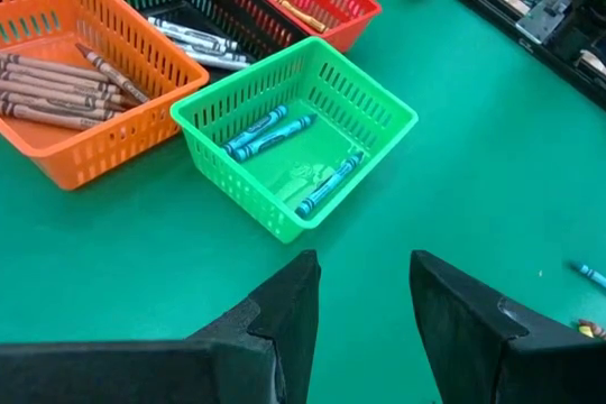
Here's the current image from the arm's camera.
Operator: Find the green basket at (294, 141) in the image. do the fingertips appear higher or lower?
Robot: lower
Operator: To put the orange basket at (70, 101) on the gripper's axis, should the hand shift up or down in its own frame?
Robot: up
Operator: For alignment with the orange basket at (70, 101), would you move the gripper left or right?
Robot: left
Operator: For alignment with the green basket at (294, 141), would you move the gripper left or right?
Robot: left
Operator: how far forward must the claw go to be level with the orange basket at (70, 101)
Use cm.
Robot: 15.6 cm
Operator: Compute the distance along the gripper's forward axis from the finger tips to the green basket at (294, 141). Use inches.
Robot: 8.3 in
